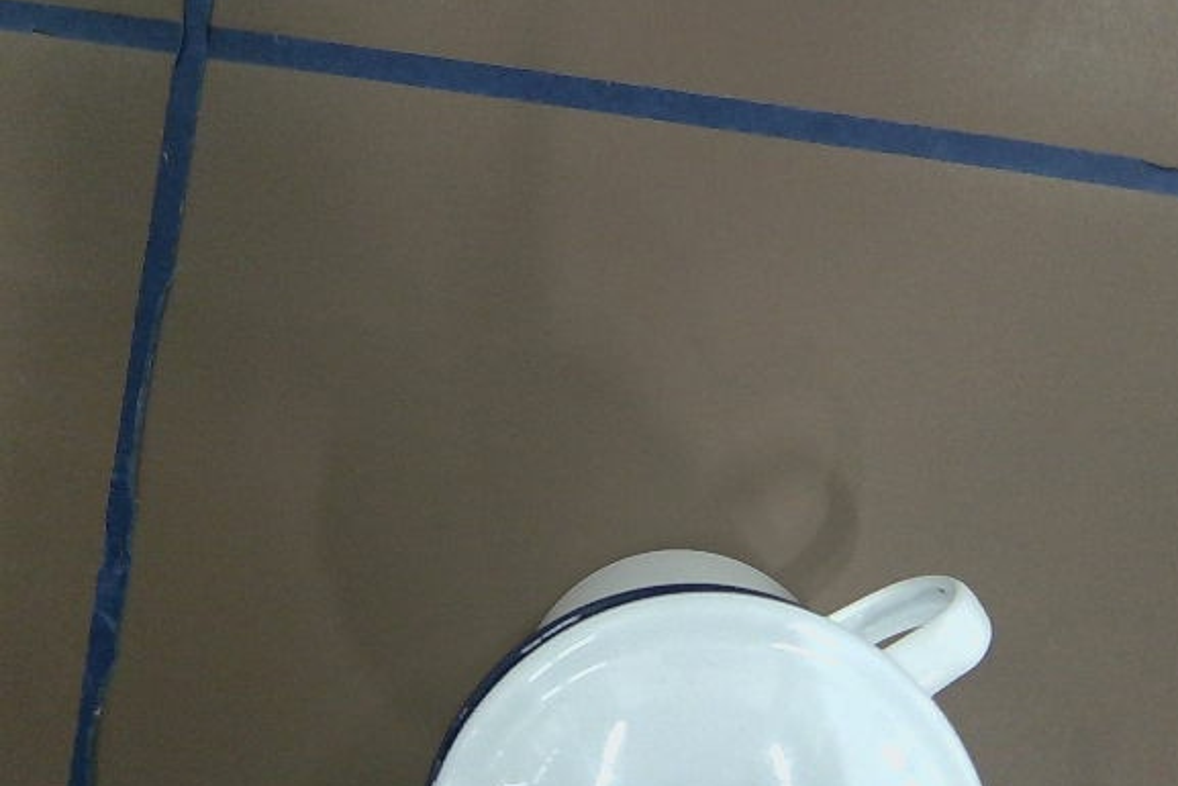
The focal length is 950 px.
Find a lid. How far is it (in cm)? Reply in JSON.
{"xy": [719, 740], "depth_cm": 16.5}
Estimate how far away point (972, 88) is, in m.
0.290
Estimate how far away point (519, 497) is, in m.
0.291
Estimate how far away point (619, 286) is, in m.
0.290
